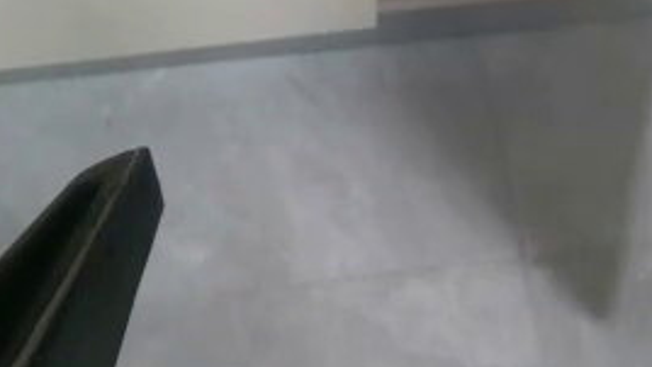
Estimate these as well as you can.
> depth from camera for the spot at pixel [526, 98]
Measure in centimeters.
approximately 84.4 centimeters
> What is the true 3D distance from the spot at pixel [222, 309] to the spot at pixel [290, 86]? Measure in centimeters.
approximately 24.8 centimeters
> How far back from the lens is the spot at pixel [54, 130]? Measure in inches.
approximately 33.4 inches
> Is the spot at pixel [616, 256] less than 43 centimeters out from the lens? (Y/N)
N
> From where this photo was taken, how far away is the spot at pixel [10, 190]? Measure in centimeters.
approximately 82.6 centimeters
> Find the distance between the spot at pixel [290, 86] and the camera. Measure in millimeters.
approximately 859 millimeters
